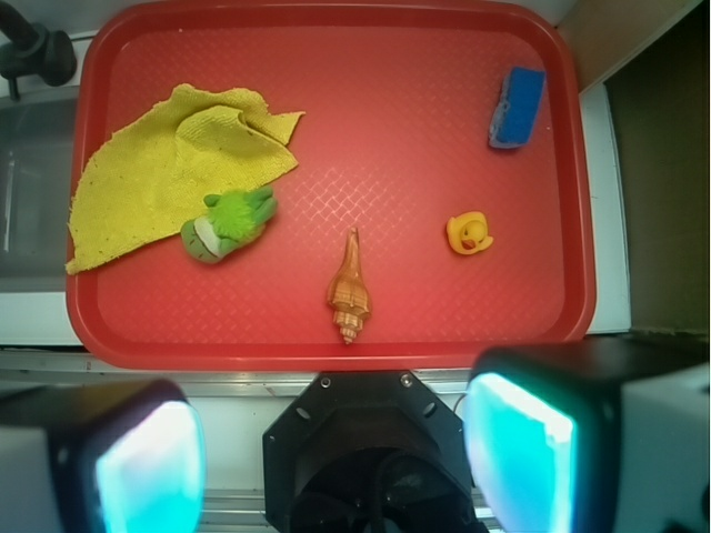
Does the gap between the lens and pixel 586,190 exceed 180 millimetres? (Y/N)

Y

What's the as-the-crow-flies distance from pixel 429,248 to the green animal at pixel 228,225, in mm? Roughly is fine. Number only.

152

Does the gap between the lens and the green animal at pixel 228,225 exceed 380 millimetres? (Y/N)

N

